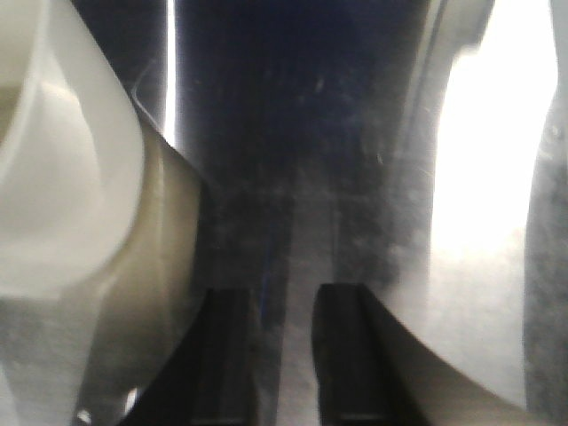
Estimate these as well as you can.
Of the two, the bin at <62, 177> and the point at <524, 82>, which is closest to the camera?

bin at <62, 177>

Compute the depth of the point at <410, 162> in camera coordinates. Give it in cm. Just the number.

26.8

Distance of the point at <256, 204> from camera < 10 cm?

no

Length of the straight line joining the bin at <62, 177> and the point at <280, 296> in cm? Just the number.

12.0

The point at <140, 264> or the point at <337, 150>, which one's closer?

point at <140, 264>

